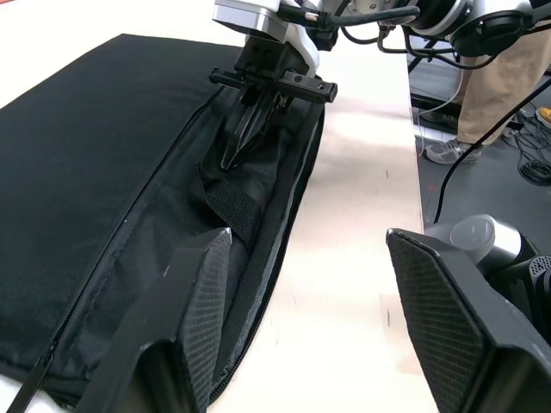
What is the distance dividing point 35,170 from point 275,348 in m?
0.22

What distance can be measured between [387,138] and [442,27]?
0.11 meters

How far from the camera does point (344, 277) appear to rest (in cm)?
23.2

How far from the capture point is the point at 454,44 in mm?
335

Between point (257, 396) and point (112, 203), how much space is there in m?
0.15

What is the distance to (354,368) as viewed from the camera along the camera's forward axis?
0.635 feet

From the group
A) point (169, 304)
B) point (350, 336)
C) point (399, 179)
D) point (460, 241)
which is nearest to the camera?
point (169, 304)

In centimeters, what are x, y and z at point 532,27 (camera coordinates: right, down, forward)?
(23.6, -16.0, 31.0)

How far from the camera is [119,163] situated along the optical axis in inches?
10.08

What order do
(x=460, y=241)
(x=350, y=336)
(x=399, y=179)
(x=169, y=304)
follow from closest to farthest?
1. (x=169, y=304)
2. (x=350, y=336)
3. (x=399, y=179)
4. (x=460, y=241)

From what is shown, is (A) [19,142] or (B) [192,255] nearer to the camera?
(B) [192,255]

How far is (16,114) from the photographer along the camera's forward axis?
1.019 feet

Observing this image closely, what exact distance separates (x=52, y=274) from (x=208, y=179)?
110mm

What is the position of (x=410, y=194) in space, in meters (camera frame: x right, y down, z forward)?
(0.113, -0.007, 0.284)

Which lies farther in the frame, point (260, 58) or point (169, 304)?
point (260, 58)

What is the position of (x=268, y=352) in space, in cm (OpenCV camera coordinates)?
(-0.4, 8.8, 19.9)

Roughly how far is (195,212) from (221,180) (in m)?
0.03

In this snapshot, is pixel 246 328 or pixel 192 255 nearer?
pixel 192 255

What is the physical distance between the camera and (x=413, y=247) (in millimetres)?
83

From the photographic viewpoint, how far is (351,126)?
34.5 centimetres

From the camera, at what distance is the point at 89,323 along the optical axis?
6.83 inches

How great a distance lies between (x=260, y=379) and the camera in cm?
18.9

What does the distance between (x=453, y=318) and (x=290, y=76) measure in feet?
0.72
